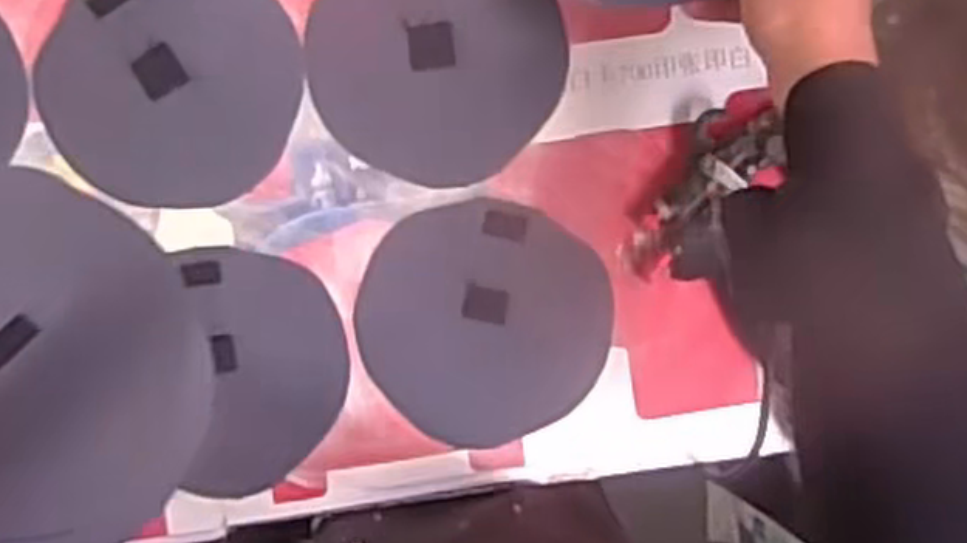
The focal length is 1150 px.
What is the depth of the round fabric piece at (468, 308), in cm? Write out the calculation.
Endpoints: (353, 323), (613, 323)
Real size ≈ 15.4 cm
Size in the image = 613 − 353 = 260 px
Depth = focal length × real size / size in the image = 1150 × 15.4 / 260 = 68.1 cm
